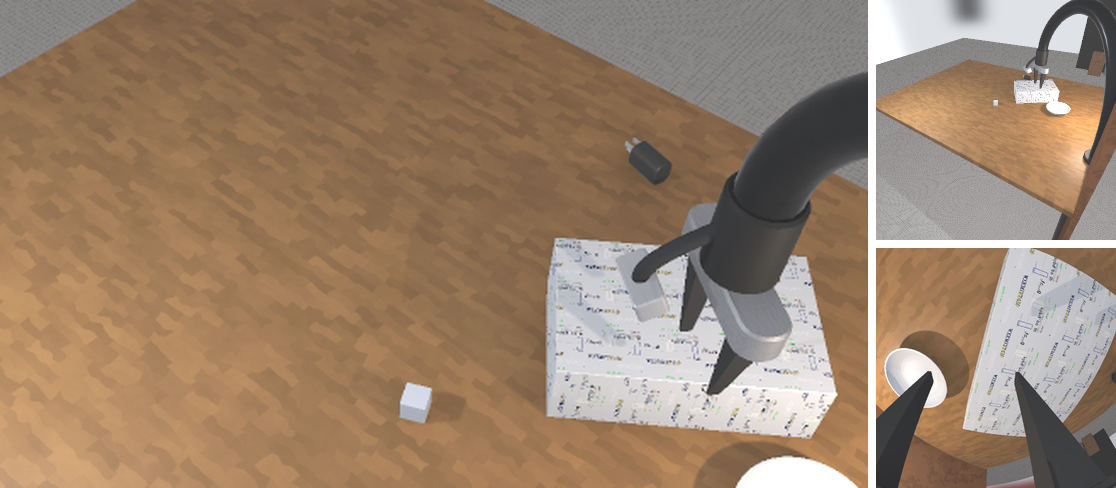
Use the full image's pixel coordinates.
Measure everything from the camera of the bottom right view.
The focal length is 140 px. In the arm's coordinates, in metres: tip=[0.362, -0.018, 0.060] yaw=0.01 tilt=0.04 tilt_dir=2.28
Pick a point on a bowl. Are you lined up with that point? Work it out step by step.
Bowl: pixel (912, 369)
Going straight down, the gripper lands at: (980, 334)
Gap right in the image ≈ -0.134 m
Gap up in the image ≈ -0.068 m
Image right, in the arm's axes = (cos(yaw), sin(yaw)) = (cos(0.01), sin(0.01)) = (1.000, 0.010)
Image up, in the arm's axes = (-sin(yaw), cos(yaw)) = (-0.010, 1.000)
Move = gap right * image right + gap up * image up = -0.134 * (1.000, 0.010) + (-0.068) * (-0.010, 1.000) = (-0.133, -0.069) m
Target = tip + move = (0.362, -0.018) + (-0.133, -0.069) = (0.229, -0.087) m
Distance to move = sqrt((-0.133)^2 + (-0.069)^2) = 0.150 m
Lined up (within 0.02 m)? 0.150 >= 0.02, so no
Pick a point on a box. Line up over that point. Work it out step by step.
Box: pixel (1039, 339)
Going straight down, the gripper lands at: (980, 334)
Gap right in the image ≈ 0.065 m
Gap up in the image ≈ 0.018 m (measured parallel to the ground, though from here the point appears below the landing spot)
Image right, in the arm's axes = (cos(yaw), sin(yaw)) = (cos(0.01), sin(0.01)) = (1.000, 0.010)
Image up, in the arm's axes = (-sin(yaw), cos(yaw)) = (-0.010, 1.000)
Move = gap right * image right + gap up * image up = 0.065 * (1.000, 0.010) + 0.018 * (-0.010, 1.000) = (0.065, 0.019) m
Target = tip + move = (0.362, -0.018) + (0.065, 0.019) = (0.427, 0.001) m
Distance to move = sqrt(0.065^2 + 0.019^2) = 0.068 m
Lined up before moving (within 0.02 m)? 0.068 >= 0.02, so no
